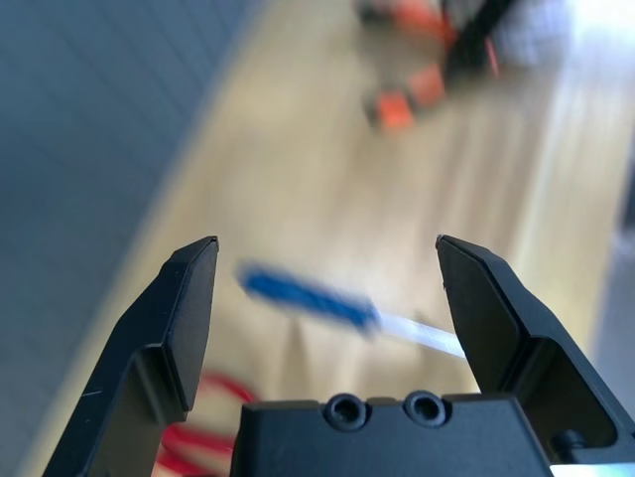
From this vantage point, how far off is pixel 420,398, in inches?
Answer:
2.5 inches
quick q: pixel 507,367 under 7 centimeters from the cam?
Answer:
nope
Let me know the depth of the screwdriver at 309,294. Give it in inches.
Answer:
10.1 inches
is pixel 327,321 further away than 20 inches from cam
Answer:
nope
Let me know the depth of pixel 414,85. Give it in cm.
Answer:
28.2 centimeters
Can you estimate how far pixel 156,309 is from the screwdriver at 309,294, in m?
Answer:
0.173 meters
